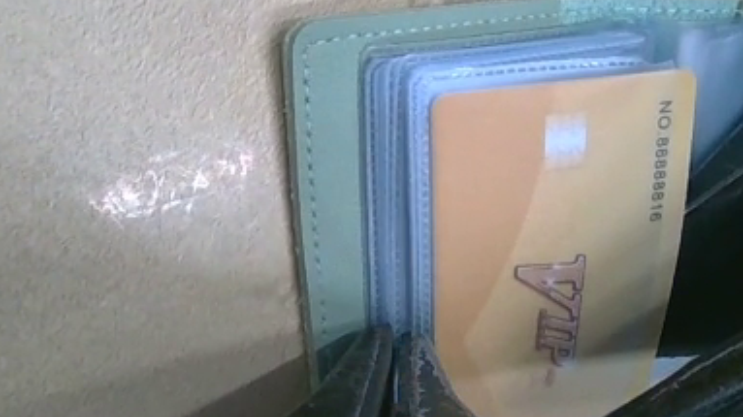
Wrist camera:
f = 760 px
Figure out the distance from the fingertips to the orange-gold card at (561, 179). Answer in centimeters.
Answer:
4.6 cm
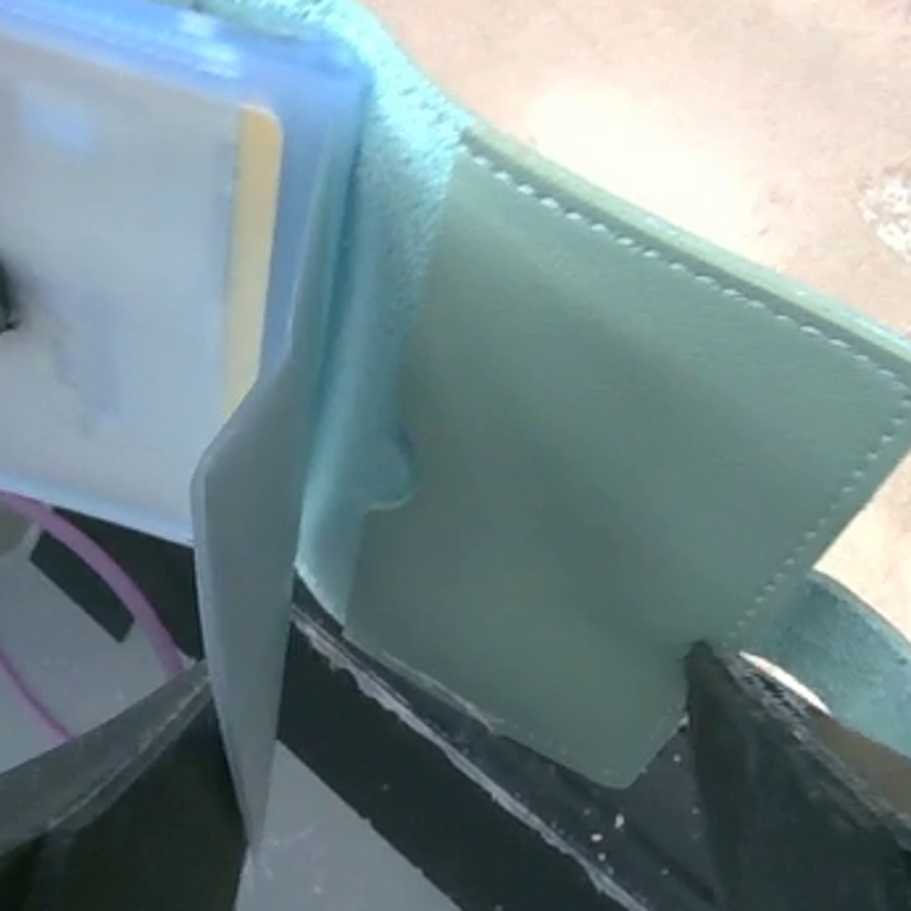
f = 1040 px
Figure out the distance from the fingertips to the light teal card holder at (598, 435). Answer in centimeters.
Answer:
4.2 cm
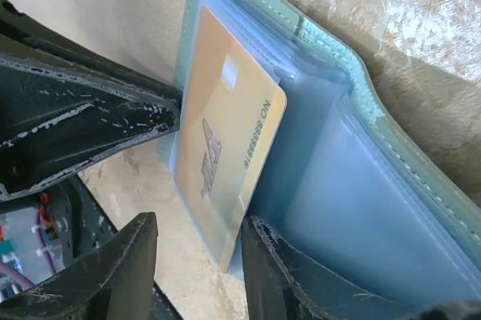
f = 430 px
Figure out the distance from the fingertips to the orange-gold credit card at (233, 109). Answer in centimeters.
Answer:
4.1 cm
